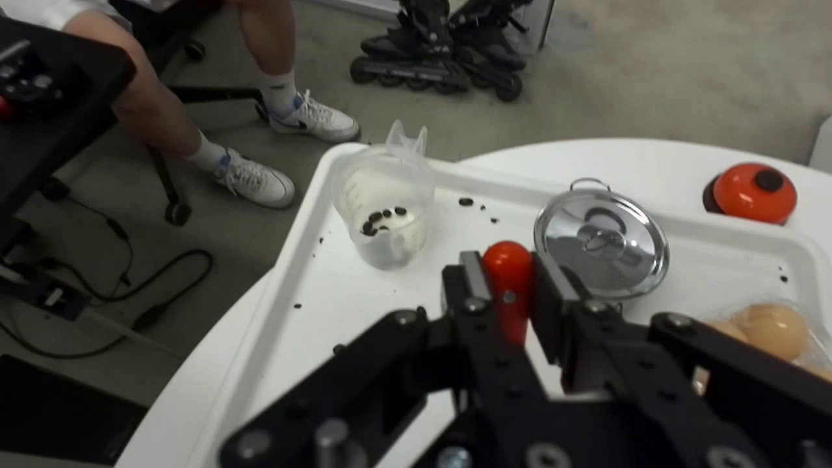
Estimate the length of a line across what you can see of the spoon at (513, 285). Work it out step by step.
Real size: about 3.5 cm
Endpoints: (502, 240), (525, 333)
Size in the image = sqrt((525 - 502)^2 + (333 - 240)^2) = 96 px
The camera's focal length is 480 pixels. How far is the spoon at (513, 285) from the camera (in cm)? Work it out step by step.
Distance from the camera = focal length * real size / size in the image = 480 * 3.5 / 96 = 17.5 cm
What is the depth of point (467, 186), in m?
0.460
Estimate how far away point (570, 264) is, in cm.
35.4
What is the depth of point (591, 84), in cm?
157.1
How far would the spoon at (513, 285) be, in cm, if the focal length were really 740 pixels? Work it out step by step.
Distance from the camera = focal length * real size / size in the image = 740 * 3.5 / 96 = 27.0 cm
